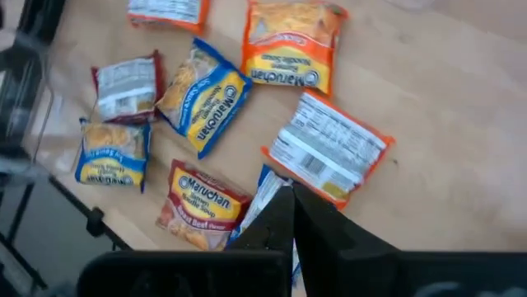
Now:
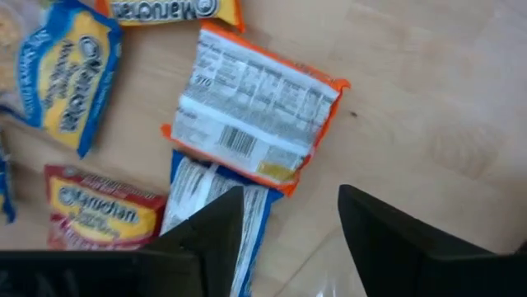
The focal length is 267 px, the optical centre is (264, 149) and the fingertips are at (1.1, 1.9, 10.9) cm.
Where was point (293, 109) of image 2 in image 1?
[355, 150]
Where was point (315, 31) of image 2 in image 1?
[376, 104]
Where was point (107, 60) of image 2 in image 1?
[237, 100]
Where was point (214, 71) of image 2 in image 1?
[307, 118]
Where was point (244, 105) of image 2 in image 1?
[322, 142]
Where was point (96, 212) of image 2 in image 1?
[203, 196]
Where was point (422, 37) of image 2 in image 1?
[449, 117]
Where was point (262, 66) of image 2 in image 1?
[338, 120]
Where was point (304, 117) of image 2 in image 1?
[360, 156]
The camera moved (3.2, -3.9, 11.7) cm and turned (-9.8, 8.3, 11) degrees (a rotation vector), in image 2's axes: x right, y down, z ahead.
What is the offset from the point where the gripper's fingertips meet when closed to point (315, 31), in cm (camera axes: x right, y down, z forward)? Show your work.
In image 1: (376, 104)
Lens distortion: small
Without the rotation = (376, 104) rotated by (9.8, -8.3, -11) degrees = (323, 41)
Parallax in y = 41 - 31 = 10 px
Pixels from centre = 41 - 149 = -108 px
Depth = (focal length · move down - pixels from centre · move ahead) / parallax = (267 · (-3.9) - (-108) · 11.7) / 10 = (-1041.3 - (-1263.6)) / 10 = 222.3 / 10 = 22.2 cm
Right of the camera = (x - centre x) · depth / focal length = (315 - 264) · 22.2 / 267 = 4.2 cm
Down from the camera = (y - centre y) · depth / focal length = (31 - 149) · 22.2 / 267 = -9.8 cm
Offset = (right, down, depth) - fingertips = (4.2, -9.8, 22.2) - (1.1, 1.9, 10.9) = (3.1, -11.7, 11.3) cm
Between the fingers? no
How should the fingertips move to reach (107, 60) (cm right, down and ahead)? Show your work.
In image 1: (237, 100)
Lens distortion: small
Without the rotation = (237, 100) rotated by (9.8, -8.3, -11) degrees = (181, 59)
Parallax in x = 181 - 107 = 74 px
Pixels from centre = 181 - 264 = -83 px
Depth = (focal length · move right - pixels from centre · move ahead) / parallax = (267 · 3.2 - (-83) · 11.7) / 74 = (854.4 - (-971.1)) / 74 = 1825.5 / 74 = 24.7 cm
Right of the camera ≈ -14.7 cm
Down from the camera ≈ -8.3 cm
Offset = (right, down, depth) - fingertips = (-14.7, -8.3, 24.7) - (1.1, 1.9, 10.9) = (-15.8, -10.2, 13.8) cm
Between the fingers? no
